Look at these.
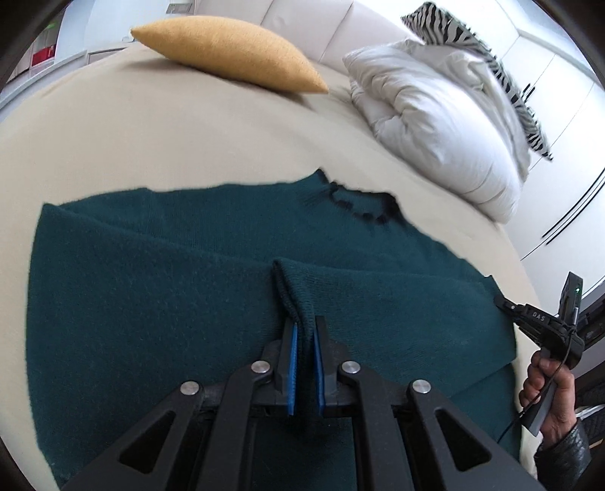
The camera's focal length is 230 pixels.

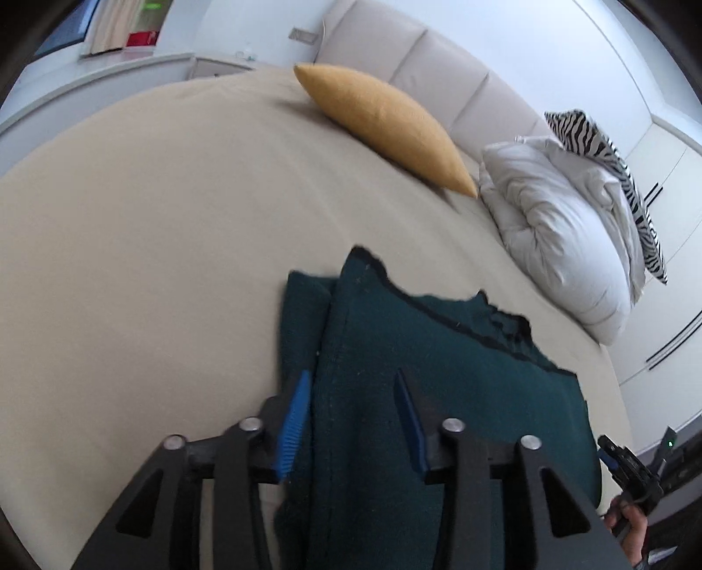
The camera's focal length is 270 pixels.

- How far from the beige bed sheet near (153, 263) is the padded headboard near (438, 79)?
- about 67.0 in
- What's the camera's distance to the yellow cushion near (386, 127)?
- about 15.7 in
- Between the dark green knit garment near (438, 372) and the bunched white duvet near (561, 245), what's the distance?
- about 18.0 in
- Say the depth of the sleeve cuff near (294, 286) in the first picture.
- about 5.3 in
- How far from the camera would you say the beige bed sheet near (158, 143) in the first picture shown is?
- about 6.3 in
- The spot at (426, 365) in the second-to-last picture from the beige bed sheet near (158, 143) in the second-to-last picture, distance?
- about 11.7 in
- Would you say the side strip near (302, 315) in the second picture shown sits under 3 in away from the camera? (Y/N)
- N
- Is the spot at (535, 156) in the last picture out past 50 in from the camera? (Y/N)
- N
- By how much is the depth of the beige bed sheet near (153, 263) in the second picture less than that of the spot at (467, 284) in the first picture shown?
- 4.8 in
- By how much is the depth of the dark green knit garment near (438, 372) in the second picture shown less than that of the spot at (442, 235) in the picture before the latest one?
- 4.9 in
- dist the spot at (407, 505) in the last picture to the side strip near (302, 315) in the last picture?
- about 4.8 in
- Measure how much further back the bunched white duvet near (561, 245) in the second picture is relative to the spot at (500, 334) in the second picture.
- about 5.3 in
